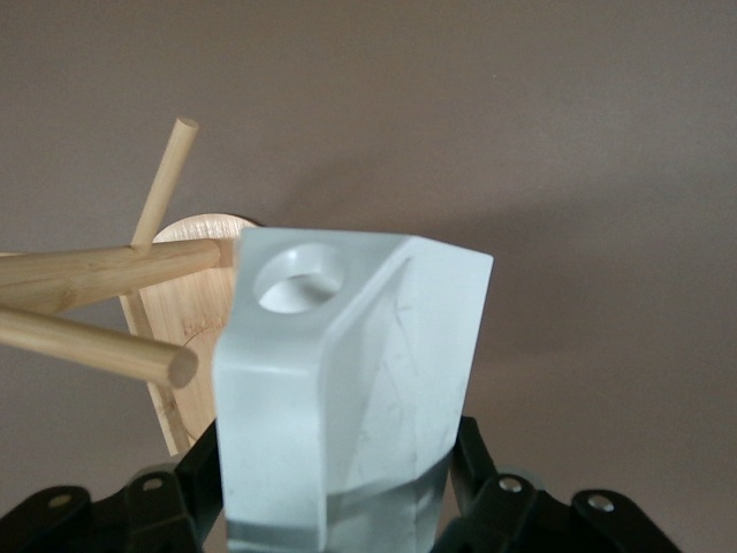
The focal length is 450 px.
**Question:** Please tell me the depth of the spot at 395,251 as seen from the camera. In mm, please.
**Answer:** Close to 105 millimetres.

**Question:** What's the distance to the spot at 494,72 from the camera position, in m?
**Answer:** 0.365 metres, roughly.

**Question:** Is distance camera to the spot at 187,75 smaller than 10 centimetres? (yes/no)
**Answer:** No.

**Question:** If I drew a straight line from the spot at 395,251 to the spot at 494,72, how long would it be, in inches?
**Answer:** roughly 12.7 inches

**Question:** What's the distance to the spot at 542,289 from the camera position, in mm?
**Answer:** 390 millimetres from the camera.

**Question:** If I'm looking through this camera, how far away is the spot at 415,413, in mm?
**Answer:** 122 millimetres.

